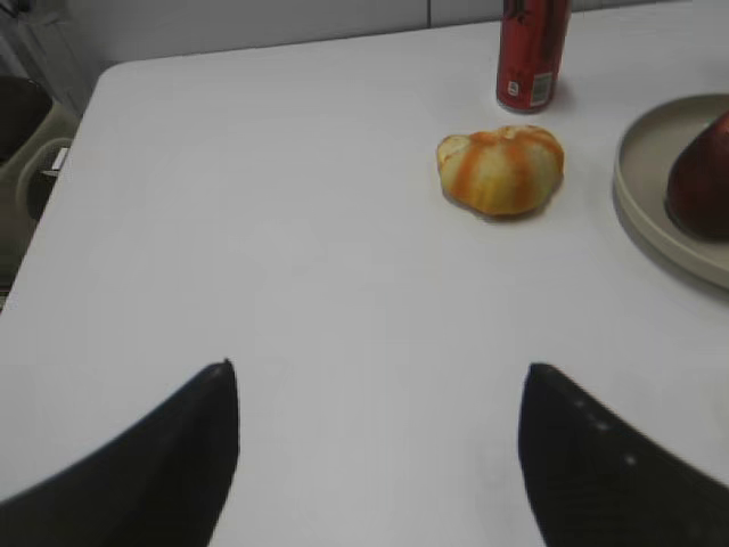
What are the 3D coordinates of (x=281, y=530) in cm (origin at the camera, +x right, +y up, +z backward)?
(-4.6, -15.3, -31.4)

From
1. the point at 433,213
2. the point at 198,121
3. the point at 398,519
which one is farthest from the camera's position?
the point at 198,121

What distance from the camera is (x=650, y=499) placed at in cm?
7.1

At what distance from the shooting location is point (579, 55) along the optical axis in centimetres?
57.9

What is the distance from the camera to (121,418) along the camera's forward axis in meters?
0.36

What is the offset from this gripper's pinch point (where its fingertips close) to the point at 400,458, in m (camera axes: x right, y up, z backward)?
(0.019, -0.089, -0.213)

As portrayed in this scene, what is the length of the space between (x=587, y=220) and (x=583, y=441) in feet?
1.25

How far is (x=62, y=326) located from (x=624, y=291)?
40.6 centimetres

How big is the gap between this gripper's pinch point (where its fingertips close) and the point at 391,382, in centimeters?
25.0

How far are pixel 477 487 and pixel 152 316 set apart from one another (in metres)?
0.26

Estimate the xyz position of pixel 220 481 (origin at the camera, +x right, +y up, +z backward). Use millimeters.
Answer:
(-28, -44, -108)

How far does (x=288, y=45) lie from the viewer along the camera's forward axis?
0.64 m

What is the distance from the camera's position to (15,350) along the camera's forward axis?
407mm

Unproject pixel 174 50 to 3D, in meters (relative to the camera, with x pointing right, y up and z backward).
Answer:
(-0.212, 0.228, -0.630)

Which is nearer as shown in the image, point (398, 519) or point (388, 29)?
point (398, 519)

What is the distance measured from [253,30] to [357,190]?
10.30 inches

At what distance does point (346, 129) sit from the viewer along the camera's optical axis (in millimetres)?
536

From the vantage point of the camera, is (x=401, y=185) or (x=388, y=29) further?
(x=388, y=29)

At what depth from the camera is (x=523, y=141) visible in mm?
430

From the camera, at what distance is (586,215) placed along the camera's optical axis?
44.2cm

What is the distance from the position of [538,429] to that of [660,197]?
39.3 cm

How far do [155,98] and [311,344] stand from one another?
355mm

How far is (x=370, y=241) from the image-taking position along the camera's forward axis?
1.456ft

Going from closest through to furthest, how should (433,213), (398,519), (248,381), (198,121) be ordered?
(398,519), (248,381), (433,213), (198,121)

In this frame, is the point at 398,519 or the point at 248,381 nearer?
the point at 398,519

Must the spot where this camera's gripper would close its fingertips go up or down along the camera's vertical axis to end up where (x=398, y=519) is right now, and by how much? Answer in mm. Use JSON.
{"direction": "down", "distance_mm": 115}

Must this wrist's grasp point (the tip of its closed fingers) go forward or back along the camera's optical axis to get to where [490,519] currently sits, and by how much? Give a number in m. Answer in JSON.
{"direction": "forward", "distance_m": 0.188}
